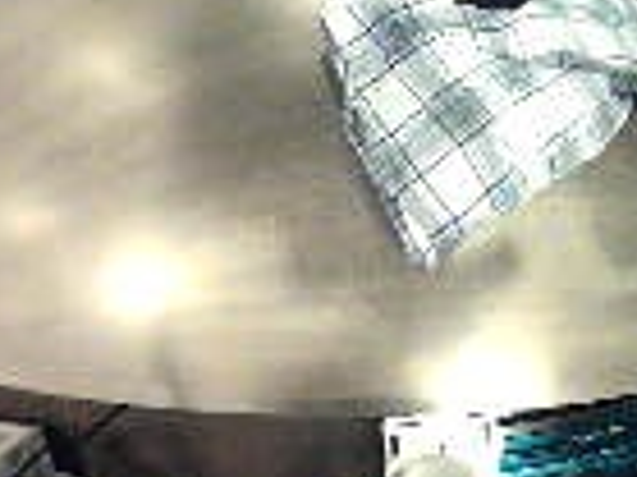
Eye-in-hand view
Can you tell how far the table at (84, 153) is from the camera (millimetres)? 275 mm.
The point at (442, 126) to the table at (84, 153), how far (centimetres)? 28.8 cm.
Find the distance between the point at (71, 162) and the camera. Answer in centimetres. 27.6 cm.
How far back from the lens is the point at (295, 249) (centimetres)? 26.9 cm.
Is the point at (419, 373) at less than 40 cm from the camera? Yes.
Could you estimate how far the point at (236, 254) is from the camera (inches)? 10.7 in.
